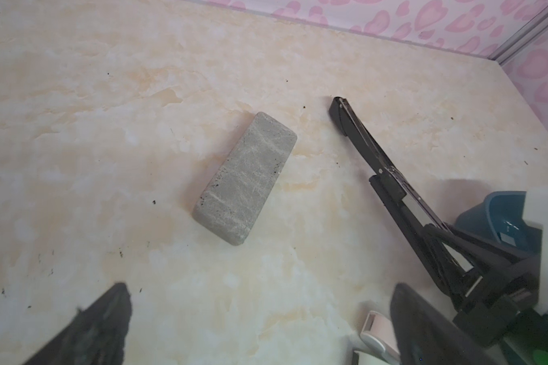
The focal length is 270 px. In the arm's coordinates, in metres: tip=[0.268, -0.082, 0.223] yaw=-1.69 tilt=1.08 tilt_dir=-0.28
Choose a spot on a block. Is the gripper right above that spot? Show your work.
Block: pixel (237, 191)
Going straight down, the gripper lands at: (193, 327)
Error right in the picture ≈ 0.030 m
Error up in the picture ≈ 0.120 m
Picture right, in the arm's axes = (cos(yaw), sin(yaw)) = (cos(-1.69), sin(-1.69)) = (-0.119, -0.993)
Picture up, in the arm's axes = (-sin(yaw), cos(yaw)) = (0.993, -0.119)
Move = error right × picture right + error up × picture up = 0.030 × (-0.119, -0.993) + 0.120 × (0.993, -0.119) = (0.116, -0.044) m
Goal = tip + move = (0.268, -0.082) + (0.116, -0.044) = (0.384, -0.126) m
Length of the move = √(0.116² + (-0.044)²) = 0.124 m
Lined up (within 0.02 m)? 0.124 ≥ 0.02, so no
